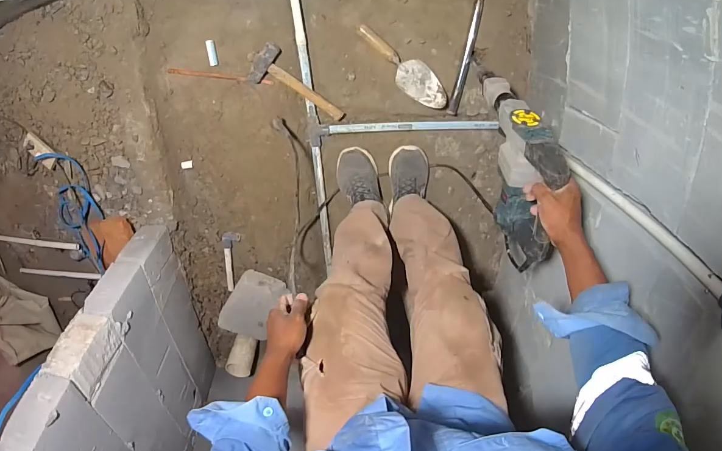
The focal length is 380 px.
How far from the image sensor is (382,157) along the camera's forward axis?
41.48 inches

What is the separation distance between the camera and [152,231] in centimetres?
99.1

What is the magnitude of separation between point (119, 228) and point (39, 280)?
0.703 meters

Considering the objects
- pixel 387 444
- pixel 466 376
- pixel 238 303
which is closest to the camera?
pixel 387 444

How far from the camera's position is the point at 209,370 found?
4.305 feet

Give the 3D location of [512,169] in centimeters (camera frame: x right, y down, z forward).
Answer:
(26.6, -9.2, 61.0)

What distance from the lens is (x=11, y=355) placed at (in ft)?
3.387

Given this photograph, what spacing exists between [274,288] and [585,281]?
3.140 feet

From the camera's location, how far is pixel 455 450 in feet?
0.952

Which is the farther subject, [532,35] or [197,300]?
[197,300]

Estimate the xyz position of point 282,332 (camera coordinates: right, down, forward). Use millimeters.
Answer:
(-125, 178, 590)

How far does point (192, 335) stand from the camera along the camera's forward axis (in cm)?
117.3

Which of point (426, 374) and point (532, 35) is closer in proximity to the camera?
point (426, 374)

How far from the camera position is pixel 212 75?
2.894 feet

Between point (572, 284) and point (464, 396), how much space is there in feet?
0.795

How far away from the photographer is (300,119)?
978mm

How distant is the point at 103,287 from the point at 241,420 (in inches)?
23.94

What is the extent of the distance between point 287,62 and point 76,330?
0.850 meters

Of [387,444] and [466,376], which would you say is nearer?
[387,444]

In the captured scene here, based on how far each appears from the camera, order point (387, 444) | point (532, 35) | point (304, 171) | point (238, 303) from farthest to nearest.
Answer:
point (238, 303), point (304, 171), point (532, 35), point (387, 444)

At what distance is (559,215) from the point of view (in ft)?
1.630

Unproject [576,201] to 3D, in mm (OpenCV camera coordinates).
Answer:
(331, -28, 503)

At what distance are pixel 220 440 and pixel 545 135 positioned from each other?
669mm
